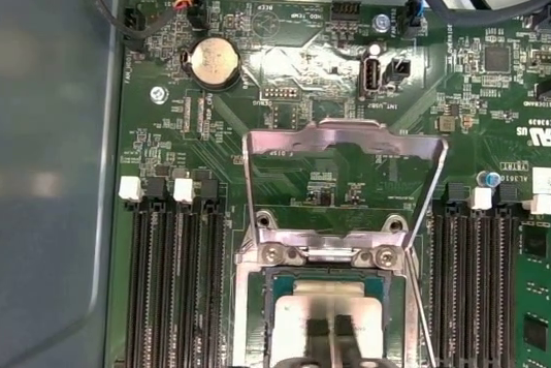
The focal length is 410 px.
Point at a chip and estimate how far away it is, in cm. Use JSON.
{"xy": [535, 329], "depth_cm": 15.5}
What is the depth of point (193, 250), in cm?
16.7
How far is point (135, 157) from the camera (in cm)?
17.2
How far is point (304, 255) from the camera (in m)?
0.166
